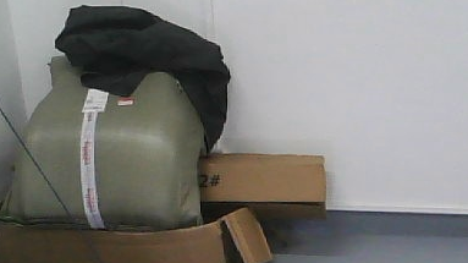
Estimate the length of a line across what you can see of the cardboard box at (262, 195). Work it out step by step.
Real size ~ 24.5 cm
Opposite edges: (262, 154), (262, 218)
Size in the image = 218 - 154 = 64 px
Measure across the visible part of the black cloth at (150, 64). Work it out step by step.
Real size ~ 59.7 cm
Opposite edges: (66, 21), (226, 104)
Size in the image = sqrt((226 - 66)**2 + (104 - 21)**2) = 180 px
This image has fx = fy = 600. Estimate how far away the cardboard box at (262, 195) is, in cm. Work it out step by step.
Depth = focal length * real size / size in the image = 600 * 24.5 / 64 = 229.7 cm
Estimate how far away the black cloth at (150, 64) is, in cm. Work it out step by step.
Depth = focal length * real size / size in the image = 600 * 59.7 / 180 = 199.0 cm
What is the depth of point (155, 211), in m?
1.89
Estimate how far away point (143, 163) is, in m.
1.90
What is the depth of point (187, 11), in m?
2.25
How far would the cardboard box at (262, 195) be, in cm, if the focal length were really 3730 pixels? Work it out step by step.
Depth = focal length * real size / size in the image = 3730 * 24.5 / 64 = 1427.9 cm
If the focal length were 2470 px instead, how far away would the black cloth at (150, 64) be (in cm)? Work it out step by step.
Depth = focal length * real size / size in the image = 2470 * 59.7 / 180 = 819.2 cm
